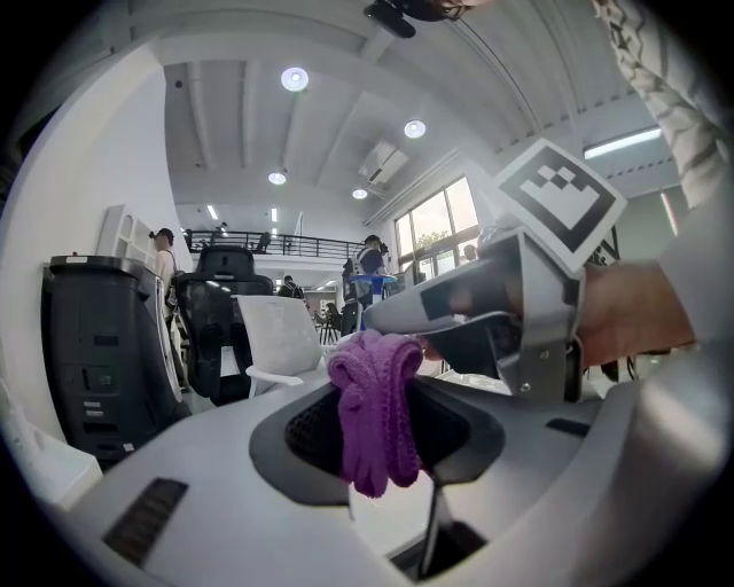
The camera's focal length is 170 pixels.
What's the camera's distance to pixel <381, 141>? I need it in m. It's about 3.775 m away.
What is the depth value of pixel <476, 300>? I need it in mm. Pixel <476, 300> sits about 90 mm away.
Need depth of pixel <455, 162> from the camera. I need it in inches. Estimated at 149.3 in.
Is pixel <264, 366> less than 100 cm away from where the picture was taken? Yes.
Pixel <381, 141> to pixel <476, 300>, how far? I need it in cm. Best guess: 548.4 cm.
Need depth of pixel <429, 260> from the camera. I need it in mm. Approximately 5393 mm.
